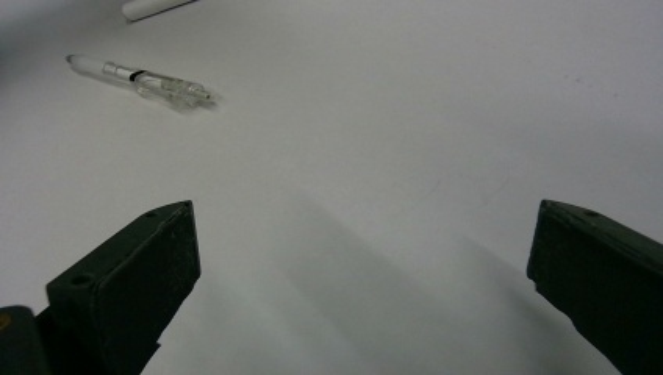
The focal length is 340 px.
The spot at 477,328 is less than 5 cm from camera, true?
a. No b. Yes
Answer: a. No
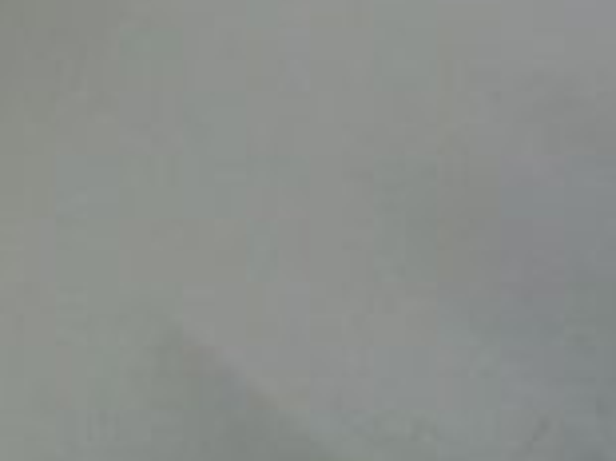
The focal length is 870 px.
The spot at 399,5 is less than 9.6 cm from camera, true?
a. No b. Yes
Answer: a. No
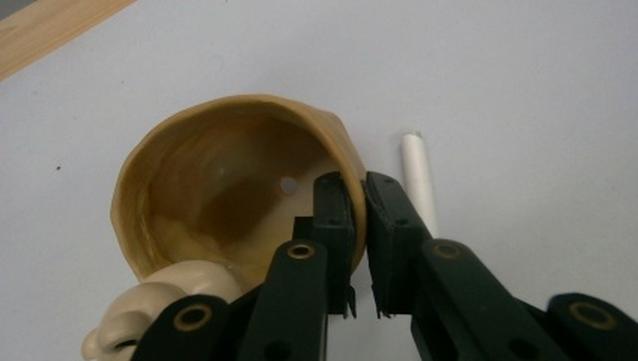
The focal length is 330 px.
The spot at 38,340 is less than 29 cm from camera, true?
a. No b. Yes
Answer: b. Yes
